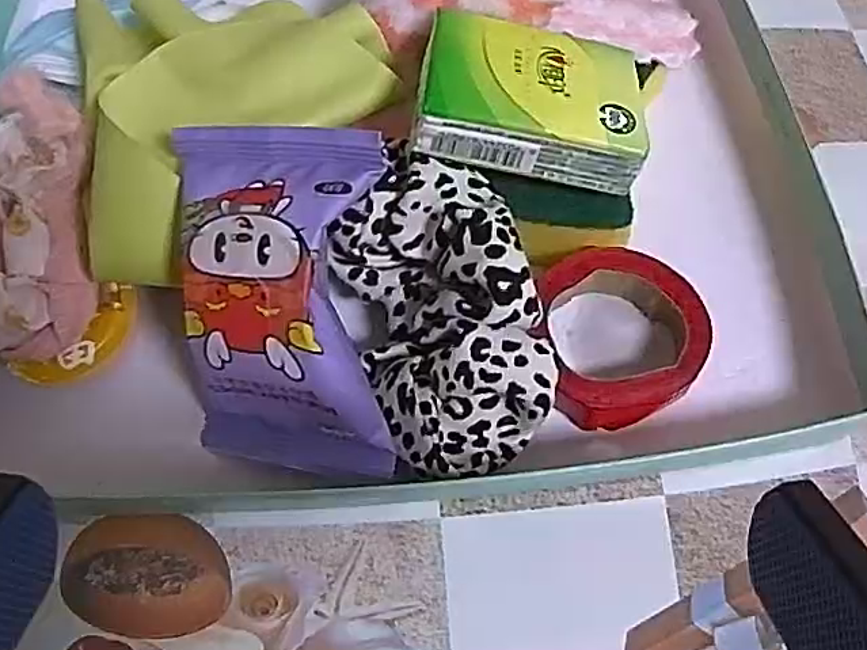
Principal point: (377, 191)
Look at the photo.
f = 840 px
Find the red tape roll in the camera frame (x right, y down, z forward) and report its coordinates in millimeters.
72, 33, 250
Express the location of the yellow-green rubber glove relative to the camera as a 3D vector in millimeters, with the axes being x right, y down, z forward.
-48, -48, 242
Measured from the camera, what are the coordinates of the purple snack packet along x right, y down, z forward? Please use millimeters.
-31, 15, 198
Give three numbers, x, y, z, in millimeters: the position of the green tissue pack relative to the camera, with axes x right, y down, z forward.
39, -38, 223
